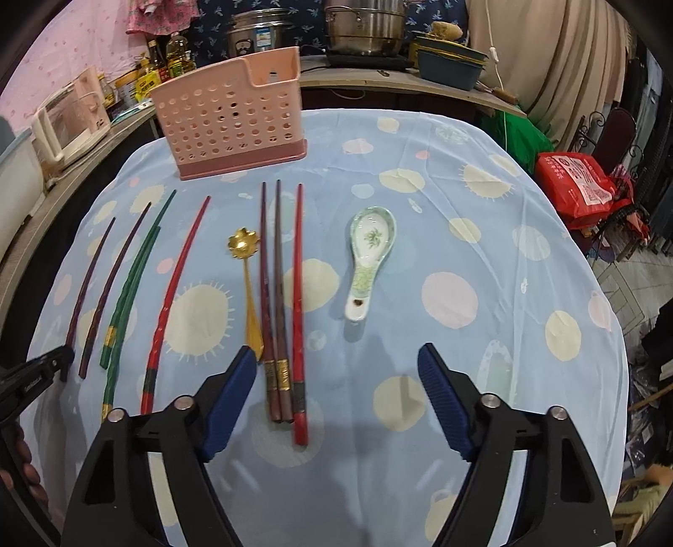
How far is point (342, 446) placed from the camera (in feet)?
0.429

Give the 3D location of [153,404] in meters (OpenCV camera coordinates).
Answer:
(-0.135, 0.088, 0.139)

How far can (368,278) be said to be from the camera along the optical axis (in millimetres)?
178

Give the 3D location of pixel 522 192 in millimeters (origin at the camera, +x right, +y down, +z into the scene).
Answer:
(221, -109, 242)

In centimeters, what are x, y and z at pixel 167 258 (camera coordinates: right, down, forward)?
(-16.9, -2.4, 21.7)

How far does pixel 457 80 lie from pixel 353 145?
550 mm

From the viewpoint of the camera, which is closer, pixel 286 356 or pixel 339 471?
pixel 339 471

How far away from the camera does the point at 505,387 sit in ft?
0.463

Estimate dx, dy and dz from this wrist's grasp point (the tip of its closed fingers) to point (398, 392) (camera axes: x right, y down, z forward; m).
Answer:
(0.036, 0.031, 0.018)

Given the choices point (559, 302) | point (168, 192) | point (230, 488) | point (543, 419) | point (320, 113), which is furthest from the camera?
point (320, 113)

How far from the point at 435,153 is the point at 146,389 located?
1.305ft

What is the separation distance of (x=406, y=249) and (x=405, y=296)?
1.80 inches

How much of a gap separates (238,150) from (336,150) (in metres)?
0.127

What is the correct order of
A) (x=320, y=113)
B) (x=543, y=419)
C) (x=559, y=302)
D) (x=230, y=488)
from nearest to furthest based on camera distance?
(x=543, y=419) → (x=230, y=488) → (x=559, y=302) → (x=320, y=113)

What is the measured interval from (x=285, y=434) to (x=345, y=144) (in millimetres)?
336

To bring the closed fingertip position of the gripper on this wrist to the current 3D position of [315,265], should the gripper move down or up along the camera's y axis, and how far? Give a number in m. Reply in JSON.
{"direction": "up", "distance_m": 0.051}

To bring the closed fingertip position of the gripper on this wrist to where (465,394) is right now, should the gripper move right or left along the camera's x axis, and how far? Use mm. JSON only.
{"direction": "right", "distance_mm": 42}

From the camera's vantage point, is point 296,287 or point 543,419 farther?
point 296,287

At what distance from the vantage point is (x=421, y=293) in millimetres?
187

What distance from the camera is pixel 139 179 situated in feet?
1.037

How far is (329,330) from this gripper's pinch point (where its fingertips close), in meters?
0.045

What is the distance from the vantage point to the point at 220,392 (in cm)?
7.6

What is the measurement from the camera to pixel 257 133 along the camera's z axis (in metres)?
0.267

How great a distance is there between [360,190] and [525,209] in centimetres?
19.3

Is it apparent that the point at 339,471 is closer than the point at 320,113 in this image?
Yes

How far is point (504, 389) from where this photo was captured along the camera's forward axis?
140 millimetres

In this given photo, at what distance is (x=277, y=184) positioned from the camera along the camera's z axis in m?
0.269
